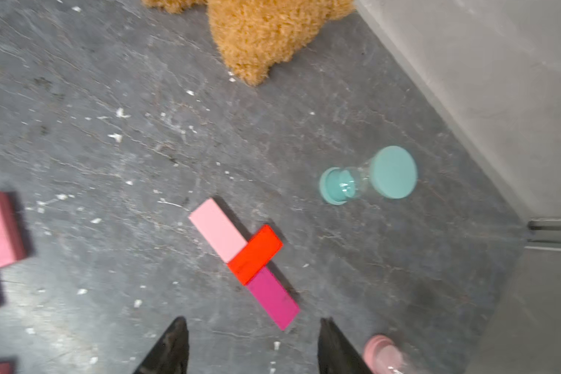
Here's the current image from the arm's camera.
Width-wise, the magenta comes in at 1.2 in.
The estimated distance from the teal hourglass at pixel (368, 178) to the pink hourglass at pixel (387, 357) is 7.7 in.
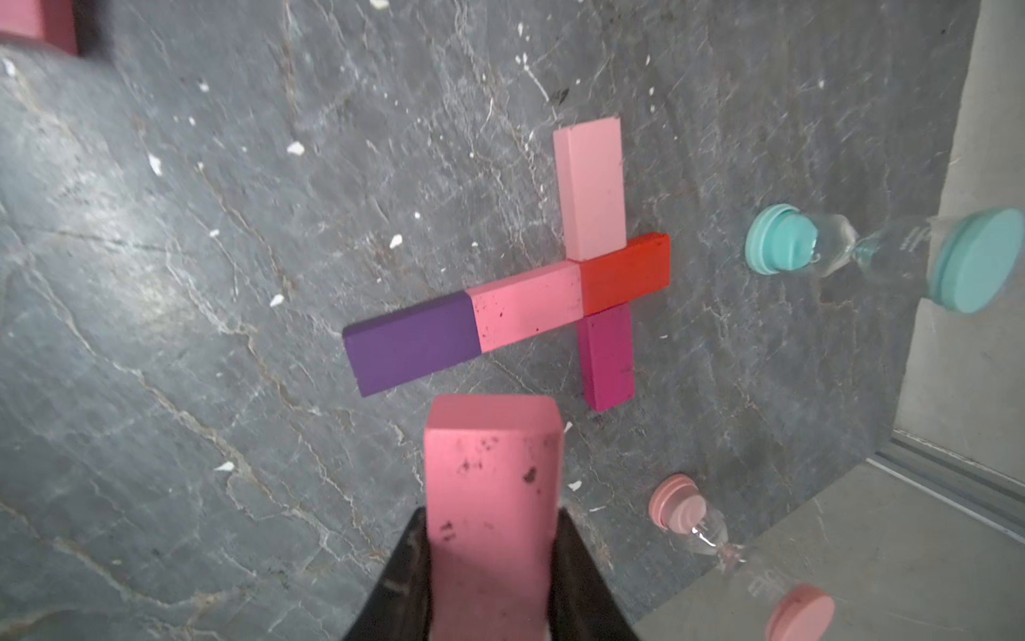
Width-wise, the light pink block at pixel (592, 194) comes in at 1.3 in.
The estimated distance from the teal hourglass at pixel (883, 254) to the light pink block at pixel (592, 194) is 6.1 in.
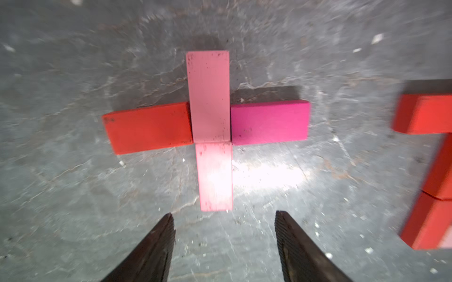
Width-wise, the pale pink block comes in at 1.1 in.
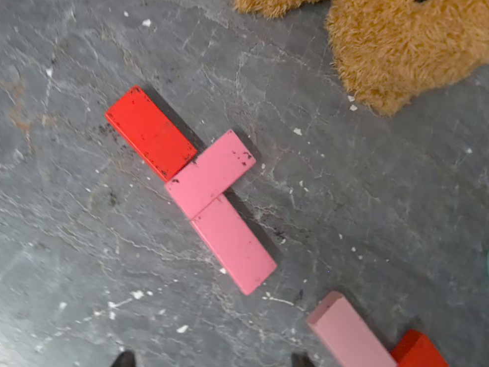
Width-wise, the end pink block comes in at 1.1 in.
